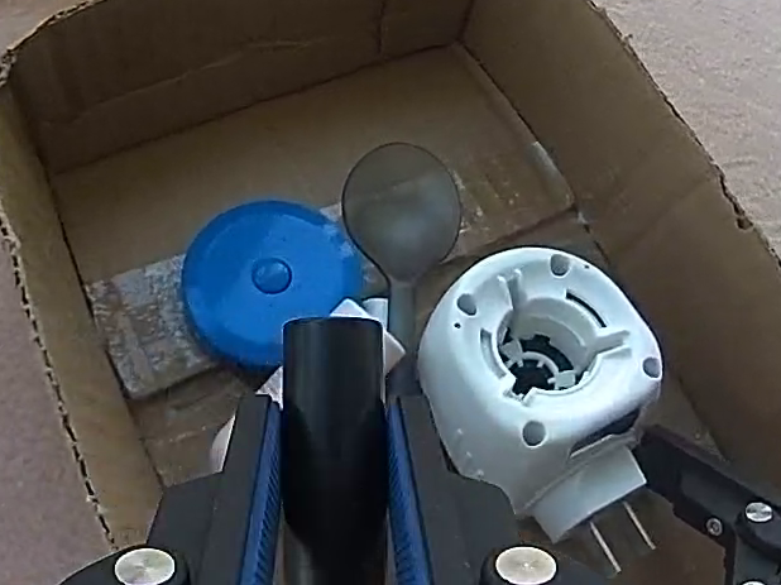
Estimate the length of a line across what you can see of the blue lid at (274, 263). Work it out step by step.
True span ≈ 4.9 cm
Opposite edges: (198, 337), (325, 216)
Apparent span = √((325 - 198)² + (337 - 216)²) = 175 px
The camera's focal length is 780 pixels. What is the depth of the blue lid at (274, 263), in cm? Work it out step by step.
Depth = focal length · true span / apparent span = 780 · 4.9 / 175 = 21.8 cm
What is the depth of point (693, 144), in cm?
19.8
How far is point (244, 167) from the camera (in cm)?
24.4
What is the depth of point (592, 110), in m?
0.230
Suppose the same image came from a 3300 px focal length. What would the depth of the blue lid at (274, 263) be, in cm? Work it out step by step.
Depth = focal length · true span / apparent span = 3300 · 4.9 / 175 = 92.4 cm
